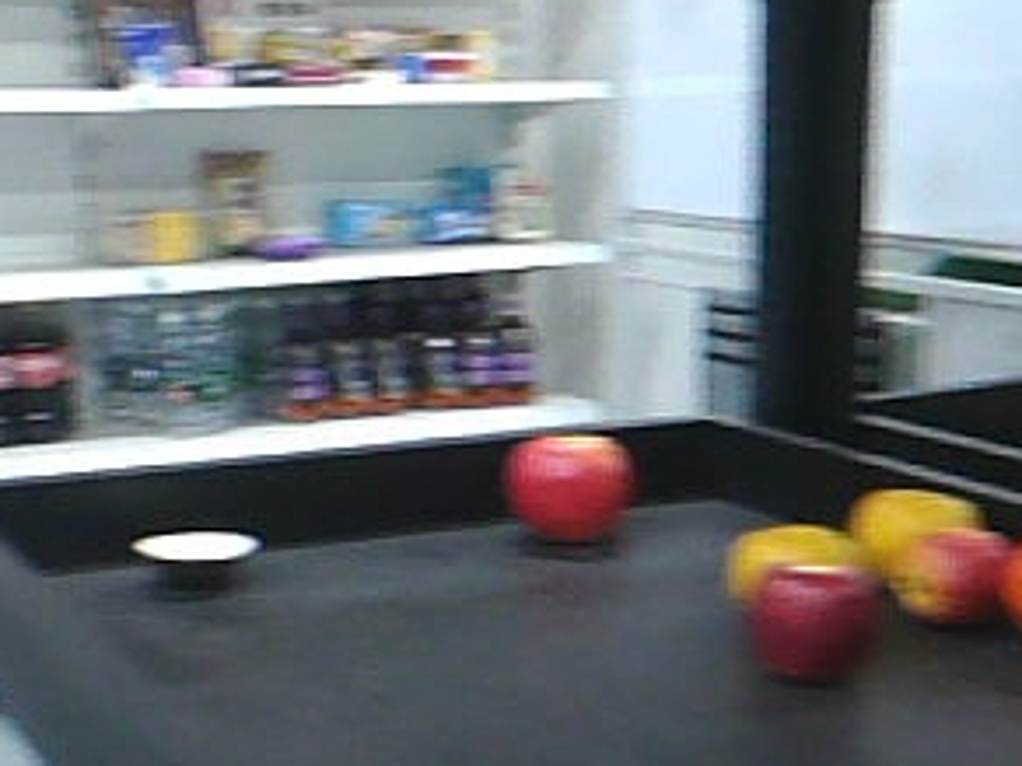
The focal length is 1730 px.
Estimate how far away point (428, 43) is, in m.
3.256
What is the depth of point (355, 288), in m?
3.326
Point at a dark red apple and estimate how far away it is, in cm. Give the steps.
Position in the image: (950, 571)
Edges: (952, 529), (952, 624)
Size in pixels = 624 - 529 = 95 px
Real size ≈ 6.4 cm
Depth = focal length · real size / size in pixels = 1730 · 6.4 / 95 = 116.5 cm
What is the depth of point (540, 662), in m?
1.118
